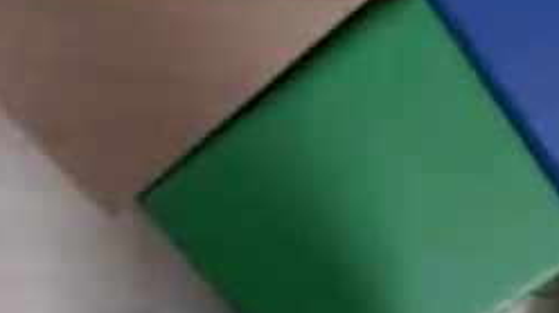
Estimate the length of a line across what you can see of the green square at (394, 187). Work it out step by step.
True size ≈ 3.6 cm
Edges: (232, 301), (502, 113)
Size in the image = √((502 - 232)² + (301 - 113)²) = 329 px
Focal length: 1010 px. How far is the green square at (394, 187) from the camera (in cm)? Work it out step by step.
Distance from the camera = focal length · true size / size in the image = 1010 · 3.6 / 329 = 11.1 cm
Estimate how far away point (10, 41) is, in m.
0.106
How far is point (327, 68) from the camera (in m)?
0.106
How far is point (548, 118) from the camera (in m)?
0.108
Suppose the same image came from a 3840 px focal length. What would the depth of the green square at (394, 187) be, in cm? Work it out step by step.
Distance from the camera = focal length · true size / size in the image = 3840 · 3.6 / 329 = 42.0 cm
